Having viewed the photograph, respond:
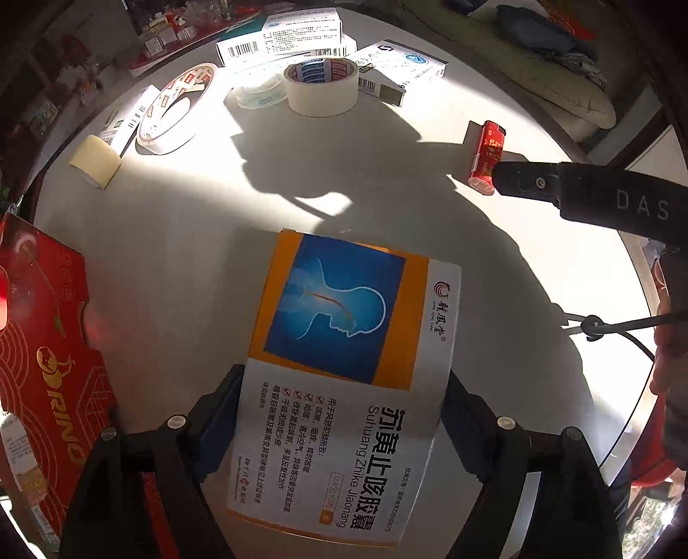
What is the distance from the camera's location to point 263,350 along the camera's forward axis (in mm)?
91

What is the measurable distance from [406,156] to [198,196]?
131 millimetres

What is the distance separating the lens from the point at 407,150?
143mm

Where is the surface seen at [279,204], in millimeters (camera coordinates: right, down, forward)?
(-33, -50, 136)

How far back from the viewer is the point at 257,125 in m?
0.153

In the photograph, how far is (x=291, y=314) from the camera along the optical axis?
0.094m

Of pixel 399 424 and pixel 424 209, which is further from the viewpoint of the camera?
pixel 424 209

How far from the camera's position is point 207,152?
148 millimetres

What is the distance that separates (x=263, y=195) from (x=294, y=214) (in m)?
0.024

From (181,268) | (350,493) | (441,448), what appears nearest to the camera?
(350,493)

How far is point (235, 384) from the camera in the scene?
0.091 m

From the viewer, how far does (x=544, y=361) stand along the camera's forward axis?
11.1cm

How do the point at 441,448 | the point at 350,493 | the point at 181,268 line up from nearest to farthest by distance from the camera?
the point at 350,493 < the point at 441,448 < the point at 181,268

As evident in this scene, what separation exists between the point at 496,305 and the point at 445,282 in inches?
1.92

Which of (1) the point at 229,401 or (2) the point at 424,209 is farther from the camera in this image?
(2) the point at 424,209

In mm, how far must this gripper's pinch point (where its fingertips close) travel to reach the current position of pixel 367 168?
111

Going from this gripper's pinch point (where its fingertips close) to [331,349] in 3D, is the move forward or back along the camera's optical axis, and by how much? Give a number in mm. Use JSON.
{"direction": "back", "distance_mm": 40}

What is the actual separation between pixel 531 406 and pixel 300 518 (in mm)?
126

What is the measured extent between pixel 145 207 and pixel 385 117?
7.05 inches

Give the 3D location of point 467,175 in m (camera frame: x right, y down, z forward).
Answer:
(0.080, -0.076, 0.139)

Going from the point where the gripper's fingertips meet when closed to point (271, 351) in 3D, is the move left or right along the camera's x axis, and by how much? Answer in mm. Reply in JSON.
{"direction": "left", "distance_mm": 24}

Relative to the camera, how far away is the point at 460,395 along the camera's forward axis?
8.3cm

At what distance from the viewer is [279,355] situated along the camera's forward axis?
0.091 metres

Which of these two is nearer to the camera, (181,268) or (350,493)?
(350,493)

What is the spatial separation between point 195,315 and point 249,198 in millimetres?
71

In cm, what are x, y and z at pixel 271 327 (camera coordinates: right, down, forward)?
(-2.5, 1.1, 9.3)

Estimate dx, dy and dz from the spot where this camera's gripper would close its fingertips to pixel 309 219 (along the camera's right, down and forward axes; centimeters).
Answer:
(-1.5, -7.5, 0.2)
